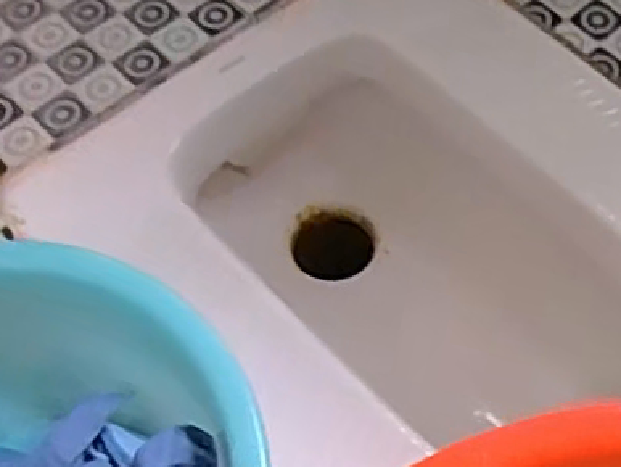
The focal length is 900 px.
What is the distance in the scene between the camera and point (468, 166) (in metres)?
0.748

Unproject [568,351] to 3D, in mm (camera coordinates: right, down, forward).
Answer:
(198, 90, 664)

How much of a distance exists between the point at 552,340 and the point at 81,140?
39.2 centimetres

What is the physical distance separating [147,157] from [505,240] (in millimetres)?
285

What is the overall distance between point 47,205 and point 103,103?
0.096 m

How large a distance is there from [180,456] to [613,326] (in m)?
0.331

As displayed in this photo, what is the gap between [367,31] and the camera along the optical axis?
29.86 inches

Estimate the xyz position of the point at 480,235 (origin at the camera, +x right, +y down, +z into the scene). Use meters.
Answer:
(0.142, 0.002, 0.737)

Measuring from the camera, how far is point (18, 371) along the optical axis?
2.031 ft

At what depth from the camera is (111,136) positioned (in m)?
0.737

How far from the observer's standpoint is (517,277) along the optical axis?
706 millimetres

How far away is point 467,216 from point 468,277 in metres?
0.052

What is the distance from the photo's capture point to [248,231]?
81.9cm

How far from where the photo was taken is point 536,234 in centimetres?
70.2

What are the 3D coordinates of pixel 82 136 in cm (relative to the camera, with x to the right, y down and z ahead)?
(-16.7, -7.1, 73.7)

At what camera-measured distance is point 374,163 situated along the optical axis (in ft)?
2.703

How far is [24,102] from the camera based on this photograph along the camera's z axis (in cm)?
75.7
